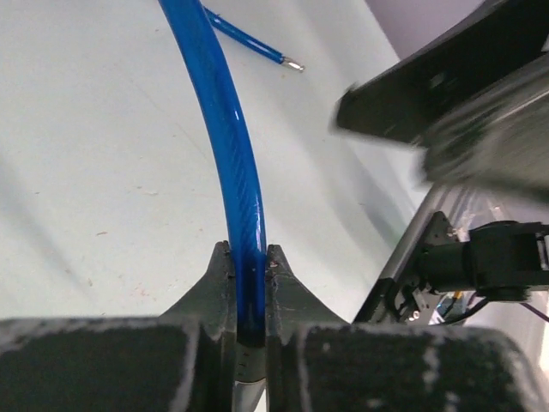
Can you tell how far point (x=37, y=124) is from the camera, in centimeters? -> Around 26.5 centimeters
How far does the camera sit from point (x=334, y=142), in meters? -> Around 0.470 meters
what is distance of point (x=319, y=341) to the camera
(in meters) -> Around 0.034 meters
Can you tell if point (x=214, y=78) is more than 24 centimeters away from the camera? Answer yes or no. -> No
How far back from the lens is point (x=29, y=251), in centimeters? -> Around 24.4 centimeters
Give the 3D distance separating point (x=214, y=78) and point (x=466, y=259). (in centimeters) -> Around 43.3 centimeters
